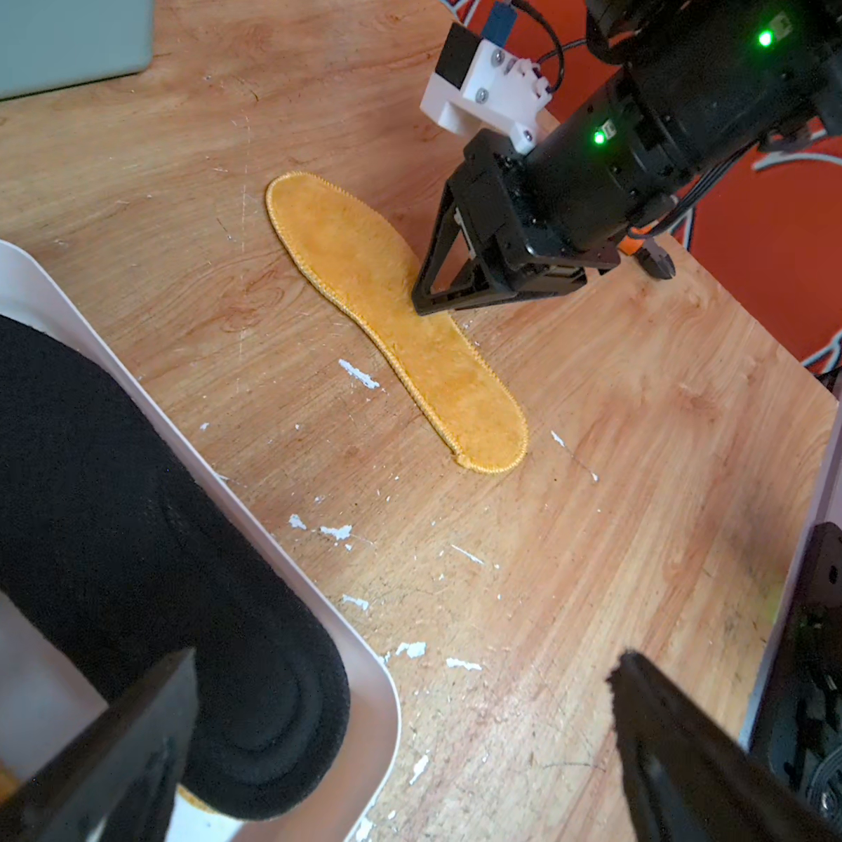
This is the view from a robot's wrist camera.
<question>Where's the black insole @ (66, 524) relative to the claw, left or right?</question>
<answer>Left.</answer>
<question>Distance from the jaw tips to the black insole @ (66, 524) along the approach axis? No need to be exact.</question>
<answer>0.08 meters.</answer>
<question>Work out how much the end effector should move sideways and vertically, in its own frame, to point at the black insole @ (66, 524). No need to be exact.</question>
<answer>Left 0.12 meters / down 0.03 meters.</answer>
